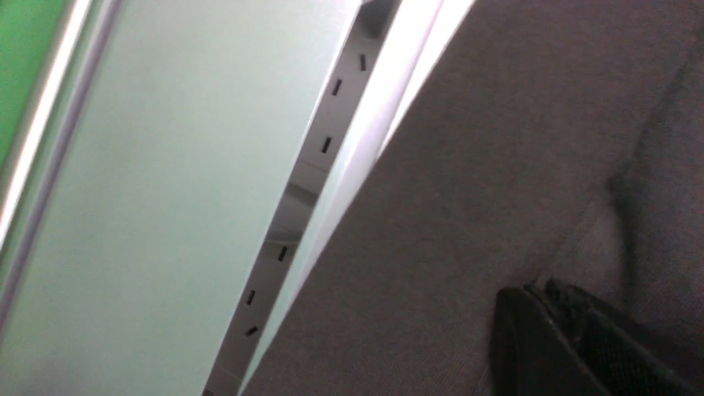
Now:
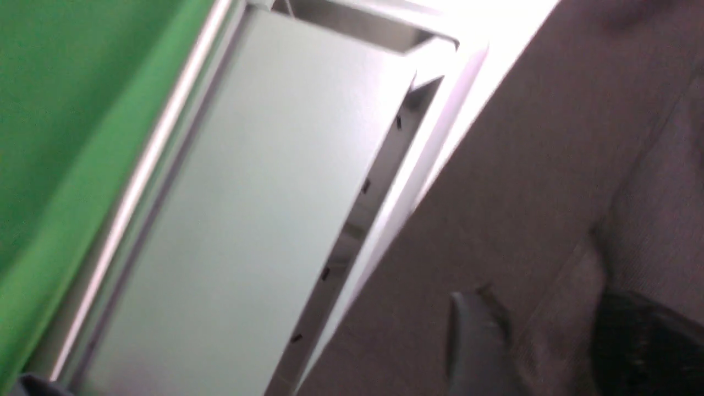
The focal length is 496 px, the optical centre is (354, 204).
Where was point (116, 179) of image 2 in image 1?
[1, 142]
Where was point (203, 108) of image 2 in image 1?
[102, 45]
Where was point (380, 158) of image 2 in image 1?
[329, 102]
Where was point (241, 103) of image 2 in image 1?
[149, 36]
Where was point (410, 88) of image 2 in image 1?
[366, 5]
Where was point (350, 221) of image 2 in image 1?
[293, 187]
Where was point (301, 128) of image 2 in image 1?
[227, 66]
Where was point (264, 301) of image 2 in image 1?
[190, 292]
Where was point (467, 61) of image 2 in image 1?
out of view
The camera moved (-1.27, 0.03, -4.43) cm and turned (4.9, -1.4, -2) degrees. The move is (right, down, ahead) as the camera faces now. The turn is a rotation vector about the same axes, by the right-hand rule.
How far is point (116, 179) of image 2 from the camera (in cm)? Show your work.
Same point in image 1: (1, 142)
Lens distortion: small
Without the rotation = (1, 142) rotated by (-4.9, 1.4, 2) degrees = (23, 174)
Shift in x = 23 - 116 = -93 px
Pixels from centre = 23 - 354 = -331 px
Depth = (focal length * move right - pixels from centre * move ahead) / shift = (496 * (-1.27) - (-331) * (-4.43)) / (-93) = (-629.92 - 1466.33) / (-93) = -2096.25 / (-93) = 22.5 cm
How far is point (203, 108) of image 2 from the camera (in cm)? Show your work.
Same point in image 1: (102, 45)
Lens distortion: small
Without the rotation = (102, 45) rotated by (-4.9, 1.4, 2) degrees = (128, 84)
Shift in x = 128 - 203 = -75 px
Pixels from centre = 128 - 354 = -226 px
Depth = (focal length * move right - pixels from centre * move ahead) / shift = (496 * (-1.27) - (-226) * (-4.43)) / (-75) = (-629.92 - 1001.18) / (-75) = -1631.1 / (-75) = 21.7 cm
